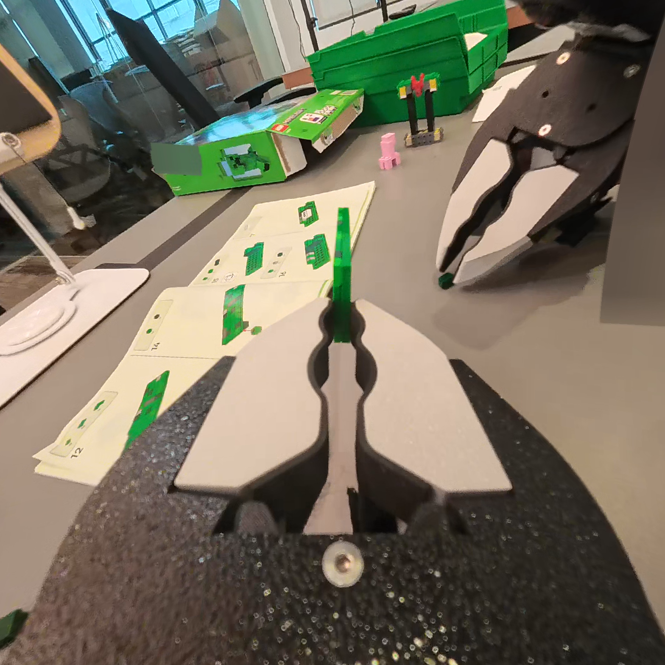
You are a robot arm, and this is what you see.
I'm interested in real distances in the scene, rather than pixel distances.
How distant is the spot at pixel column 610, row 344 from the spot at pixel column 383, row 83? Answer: 58.2 cm
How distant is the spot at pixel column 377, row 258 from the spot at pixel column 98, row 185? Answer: 291.0 cm
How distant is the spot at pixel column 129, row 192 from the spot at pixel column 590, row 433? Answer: 383.0 cm
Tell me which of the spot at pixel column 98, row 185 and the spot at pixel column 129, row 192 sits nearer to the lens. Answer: the spot at pixel column 98, row 185
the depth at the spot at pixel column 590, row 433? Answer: 15.9 cm
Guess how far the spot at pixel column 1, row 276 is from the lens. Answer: 288.4 cm
